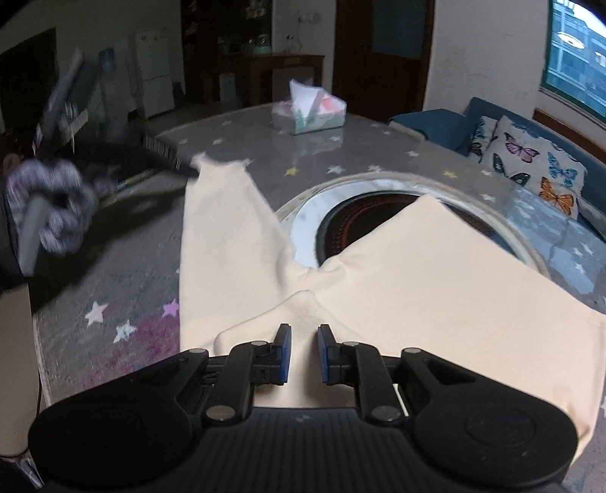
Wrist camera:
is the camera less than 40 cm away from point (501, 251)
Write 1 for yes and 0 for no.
1
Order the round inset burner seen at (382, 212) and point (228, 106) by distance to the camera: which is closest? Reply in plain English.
Of the round inset burner seen at (382, 212) and point (228, 106), the camera is closer to the round inset burner seen at (382, 212).
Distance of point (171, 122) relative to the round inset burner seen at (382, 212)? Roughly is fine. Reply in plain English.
The direct distance between the round inset burner seen at (382, 212) and point (171, 122) works out to 376 cm.
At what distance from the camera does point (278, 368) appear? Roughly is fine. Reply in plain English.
The distance between the camera and point (278, 368) comes out to 10 cm.
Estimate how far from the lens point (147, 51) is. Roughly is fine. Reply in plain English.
From the viewpoint of this photo, point (147, 51) is 271 cm away.
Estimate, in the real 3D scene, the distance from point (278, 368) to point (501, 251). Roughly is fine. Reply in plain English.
Point (501, 251) lies at a distance from point (278, 368) of about 29 cm.
